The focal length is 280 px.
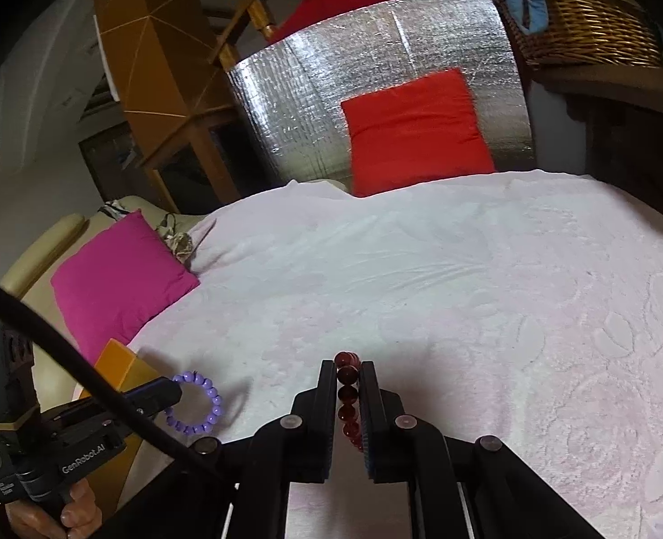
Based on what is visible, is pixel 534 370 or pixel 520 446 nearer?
pixel 520 446

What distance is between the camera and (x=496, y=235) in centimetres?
31.7

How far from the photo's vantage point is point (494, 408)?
0.502 ft

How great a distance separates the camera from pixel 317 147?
97.6cm

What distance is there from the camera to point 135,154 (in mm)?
3227

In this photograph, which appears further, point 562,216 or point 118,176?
point 118,176

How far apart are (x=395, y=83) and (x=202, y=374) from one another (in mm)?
939

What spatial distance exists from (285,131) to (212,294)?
2.401 feet

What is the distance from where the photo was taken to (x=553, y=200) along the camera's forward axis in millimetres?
338

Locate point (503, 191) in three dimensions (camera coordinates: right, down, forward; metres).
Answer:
(0.308, -0.148, 0.420)

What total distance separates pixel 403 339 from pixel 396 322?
25mm

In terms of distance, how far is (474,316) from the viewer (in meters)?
0.23

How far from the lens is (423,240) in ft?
1.22

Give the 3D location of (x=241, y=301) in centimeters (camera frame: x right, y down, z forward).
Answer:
(-14.6, 5.0, 43.2)

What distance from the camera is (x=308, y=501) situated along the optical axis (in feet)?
0.47

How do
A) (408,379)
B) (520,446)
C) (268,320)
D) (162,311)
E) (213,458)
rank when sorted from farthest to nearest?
(162,311) → (268,320) → (408,379) → (520,446) → (213,458)

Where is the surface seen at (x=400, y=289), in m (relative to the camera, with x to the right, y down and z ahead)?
(0.076, 0.021, 0.303)

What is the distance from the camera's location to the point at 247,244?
25.31 inches

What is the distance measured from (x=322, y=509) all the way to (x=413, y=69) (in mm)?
1022

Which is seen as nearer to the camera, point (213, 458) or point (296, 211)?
point (213, 458)

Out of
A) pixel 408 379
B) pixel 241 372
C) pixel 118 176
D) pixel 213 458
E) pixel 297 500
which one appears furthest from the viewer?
pixel 118 176

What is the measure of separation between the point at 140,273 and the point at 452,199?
0.71 metres

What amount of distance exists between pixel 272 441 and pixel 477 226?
1.239ft
